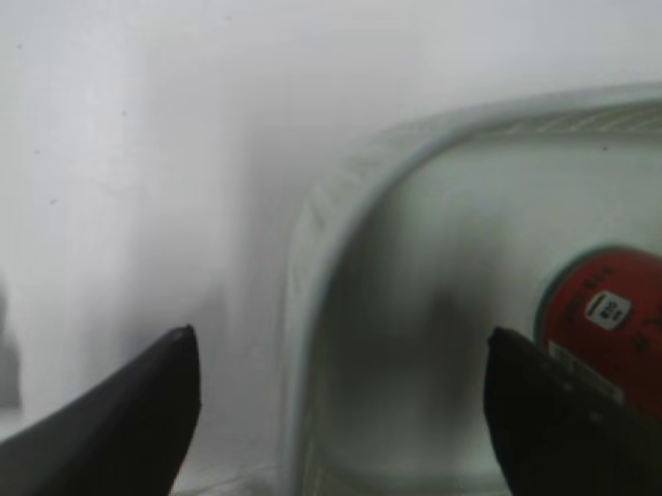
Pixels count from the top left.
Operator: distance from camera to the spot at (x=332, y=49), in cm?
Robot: The spot at (x=332, y=49) sits about 13.6 centimeters away.
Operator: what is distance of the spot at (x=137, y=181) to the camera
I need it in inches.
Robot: 5.3 inches from the camera.
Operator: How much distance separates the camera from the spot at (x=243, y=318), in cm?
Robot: 14.9 centimeters.
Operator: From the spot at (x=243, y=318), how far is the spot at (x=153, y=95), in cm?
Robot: My estimate is 6.6 centimeters.
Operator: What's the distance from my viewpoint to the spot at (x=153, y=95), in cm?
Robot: That's 12.9 centimeters.
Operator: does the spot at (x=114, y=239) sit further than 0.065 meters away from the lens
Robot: Yep
